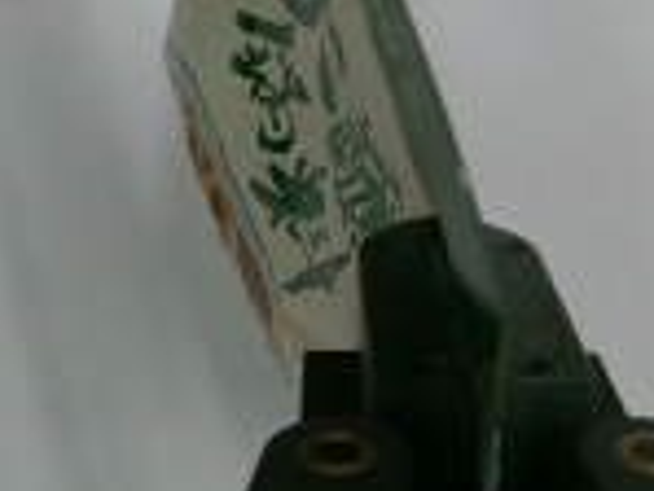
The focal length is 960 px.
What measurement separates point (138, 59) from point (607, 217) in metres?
0.140

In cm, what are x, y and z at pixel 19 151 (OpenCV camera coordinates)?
(-7.9, -2.4, 24.7)

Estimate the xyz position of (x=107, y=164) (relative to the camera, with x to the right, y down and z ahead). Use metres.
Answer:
(-0.057, -0.021, 0.250)

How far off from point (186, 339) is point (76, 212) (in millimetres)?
43

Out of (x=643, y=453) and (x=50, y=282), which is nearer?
(x=643, y=453)

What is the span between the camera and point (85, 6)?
25.5 cm

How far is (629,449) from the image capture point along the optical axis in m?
0.070

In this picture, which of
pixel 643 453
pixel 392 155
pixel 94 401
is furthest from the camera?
pixel 94 401

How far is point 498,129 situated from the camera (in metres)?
0.272

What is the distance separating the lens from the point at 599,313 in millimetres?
270

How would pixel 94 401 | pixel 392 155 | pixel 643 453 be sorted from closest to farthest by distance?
pixel 643 453
pixel 392 155
pixel 94 401

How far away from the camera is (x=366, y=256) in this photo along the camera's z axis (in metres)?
0.097

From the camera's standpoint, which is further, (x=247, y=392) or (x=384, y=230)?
(x=247, y=392)

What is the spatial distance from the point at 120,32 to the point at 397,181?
0.175 meters

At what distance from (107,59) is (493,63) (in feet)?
0.357

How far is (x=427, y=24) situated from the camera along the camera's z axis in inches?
10.73

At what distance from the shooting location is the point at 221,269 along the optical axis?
0.250 metres

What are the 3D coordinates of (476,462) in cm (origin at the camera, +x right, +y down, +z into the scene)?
(1.2, 1.8, 7.8)

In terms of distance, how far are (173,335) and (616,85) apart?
5.85 inches

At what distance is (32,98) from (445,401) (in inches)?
7.81

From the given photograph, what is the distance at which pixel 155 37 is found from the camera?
0.258 m

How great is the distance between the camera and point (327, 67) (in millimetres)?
109

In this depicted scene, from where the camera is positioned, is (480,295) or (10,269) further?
(10,269)
